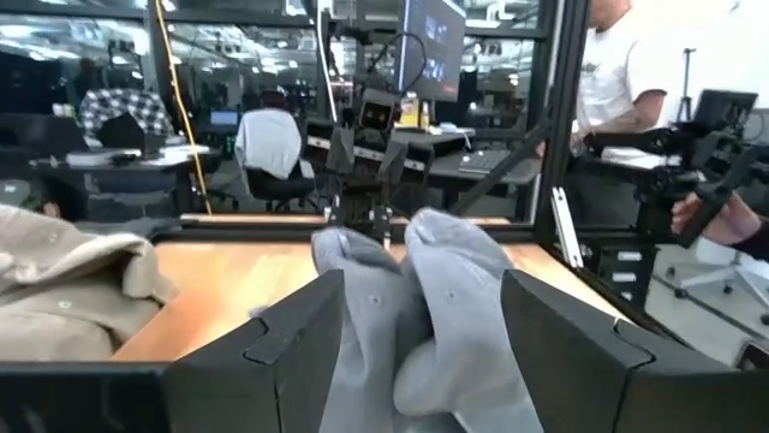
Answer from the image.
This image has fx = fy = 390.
fingertip offset to the cloth @ x=87, y=289: 26 centimeters left / 11 centimeters down / 18 centimeters forward
